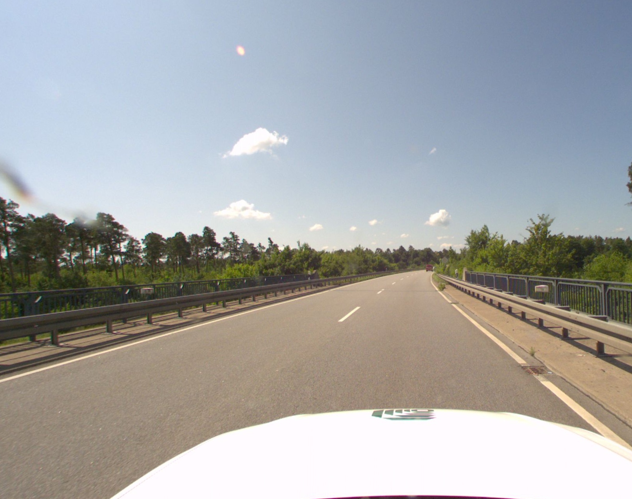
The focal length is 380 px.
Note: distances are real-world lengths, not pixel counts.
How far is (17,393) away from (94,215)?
9547 cm

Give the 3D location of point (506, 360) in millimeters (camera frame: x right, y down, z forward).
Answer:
(3124, 1790, 5659)

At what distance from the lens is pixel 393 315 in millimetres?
11955

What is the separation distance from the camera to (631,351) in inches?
145

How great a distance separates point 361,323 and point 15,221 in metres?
84.7

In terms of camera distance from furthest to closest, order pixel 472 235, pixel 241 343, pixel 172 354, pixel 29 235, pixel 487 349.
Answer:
pixel 29 235, pixel 472 235, pixel 241 343, pixel 172 354, pixel 487 349

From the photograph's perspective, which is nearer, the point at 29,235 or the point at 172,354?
the point at 172,354

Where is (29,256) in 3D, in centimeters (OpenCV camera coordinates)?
(-4880, 156, 7992)

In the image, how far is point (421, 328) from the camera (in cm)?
905

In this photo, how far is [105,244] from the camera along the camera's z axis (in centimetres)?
8994

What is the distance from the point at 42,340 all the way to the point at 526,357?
32.1 feet

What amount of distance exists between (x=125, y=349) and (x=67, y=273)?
251 ft

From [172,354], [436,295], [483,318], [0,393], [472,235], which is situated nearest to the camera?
[0,393]

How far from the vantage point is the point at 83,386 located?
18.9ft

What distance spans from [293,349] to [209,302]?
21.6 feet

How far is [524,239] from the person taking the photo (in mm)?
28462

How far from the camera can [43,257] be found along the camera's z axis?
82.1m

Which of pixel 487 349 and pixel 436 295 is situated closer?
pixel 487 349

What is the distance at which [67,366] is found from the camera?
22.8 feet

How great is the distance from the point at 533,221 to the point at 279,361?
2922 cm

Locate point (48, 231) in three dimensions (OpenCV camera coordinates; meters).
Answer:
(-47.08, -3.02, 81.91)

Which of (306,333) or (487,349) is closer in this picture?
(487,349)

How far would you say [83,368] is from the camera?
22.2ft
